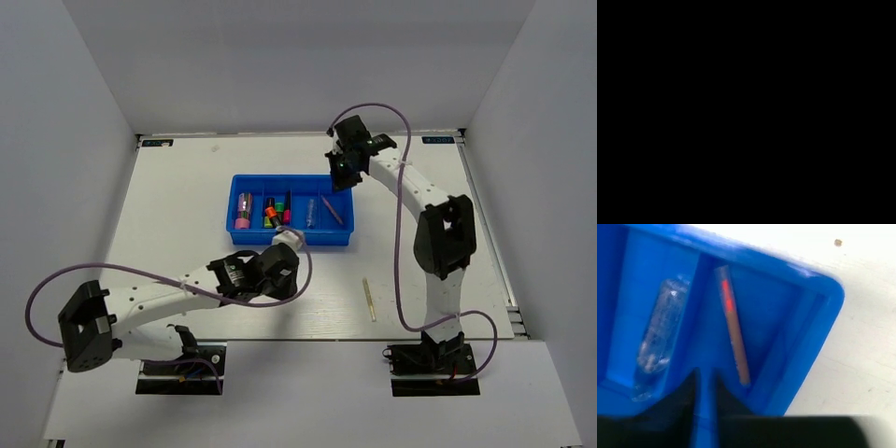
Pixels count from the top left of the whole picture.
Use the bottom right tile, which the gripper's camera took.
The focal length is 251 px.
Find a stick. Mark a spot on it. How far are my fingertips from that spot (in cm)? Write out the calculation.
Where the fingertips would meet: at (705, 373), depth ≈ 14.9 cm
Stick: at (733, 325), depth ≈ 23.2 cm
Forward = object depth - fingertip depth = 23.2 - 14.9 = 8.3 cm
Right of the fingertips ≈ 2.2 cm
Down from the fingertips ≈ -3.5 cm
Distance = sqrt(forward^2 + right^2 + down^2) = sqrt(8.3^2 + 2.2^2 + (-3.5)^2) = 9.3 cm
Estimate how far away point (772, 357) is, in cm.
23.2
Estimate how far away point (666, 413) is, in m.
0.082
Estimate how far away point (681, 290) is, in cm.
21.7
